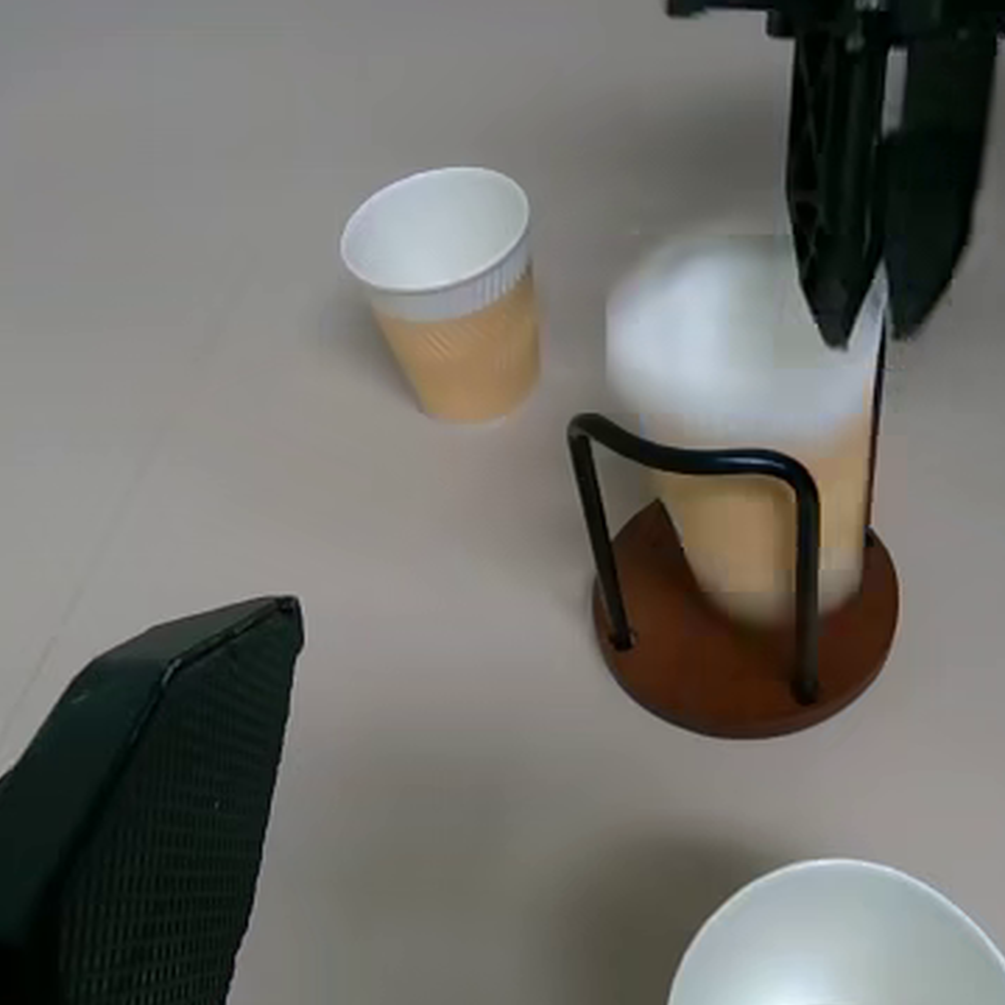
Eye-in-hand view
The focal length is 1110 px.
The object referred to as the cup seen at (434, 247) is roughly 97mm long.
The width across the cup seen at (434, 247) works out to 60mm.
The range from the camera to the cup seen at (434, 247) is 430mm.
